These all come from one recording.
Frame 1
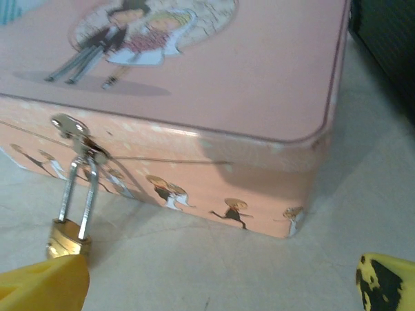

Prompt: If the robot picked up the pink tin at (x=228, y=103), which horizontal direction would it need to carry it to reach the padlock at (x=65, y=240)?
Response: Left

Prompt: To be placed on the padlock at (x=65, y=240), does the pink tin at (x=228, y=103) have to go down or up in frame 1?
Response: Down

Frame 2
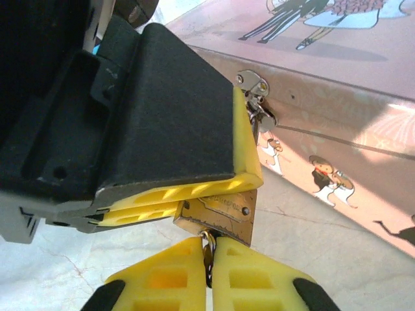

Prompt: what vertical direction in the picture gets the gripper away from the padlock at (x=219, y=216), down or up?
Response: Down

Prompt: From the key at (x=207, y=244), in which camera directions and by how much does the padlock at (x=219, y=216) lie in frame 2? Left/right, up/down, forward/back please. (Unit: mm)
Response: Right by 5 mm / up by 7 mm / forward by 8 mm

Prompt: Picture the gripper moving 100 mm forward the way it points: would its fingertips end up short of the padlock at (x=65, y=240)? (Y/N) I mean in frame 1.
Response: N

